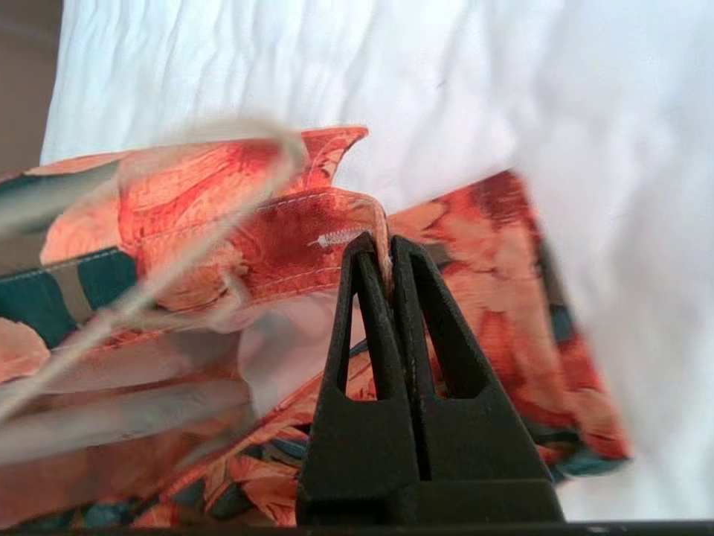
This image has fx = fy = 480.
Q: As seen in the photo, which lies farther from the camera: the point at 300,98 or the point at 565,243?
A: Comparing the point at 300,98 with the point at 565,243, the object at greater depth is the point at 300,98.
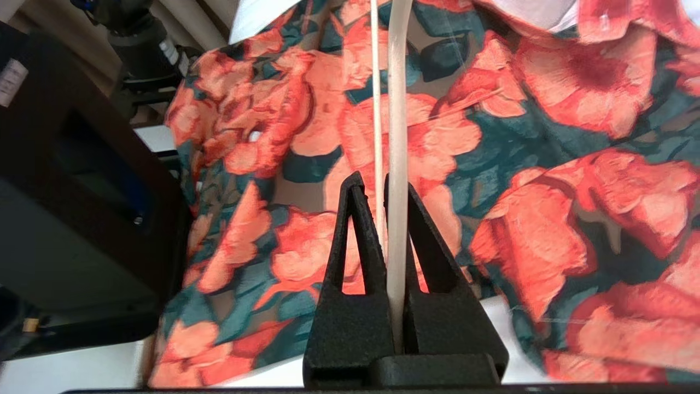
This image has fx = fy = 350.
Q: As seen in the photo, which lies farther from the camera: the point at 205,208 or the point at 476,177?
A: Comparing the point at 205,208 with the point at 476,177, the object at greater depth is the point at 205,208.
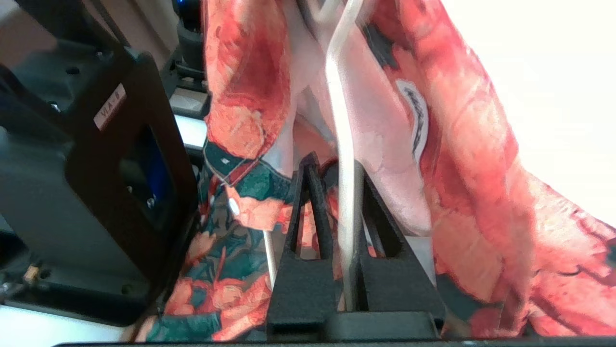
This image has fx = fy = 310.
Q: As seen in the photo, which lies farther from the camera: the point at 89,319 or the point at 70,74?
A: Comparing the point at 89,319 with the point at 70,74, the object at greater depth is the point at 89,319.
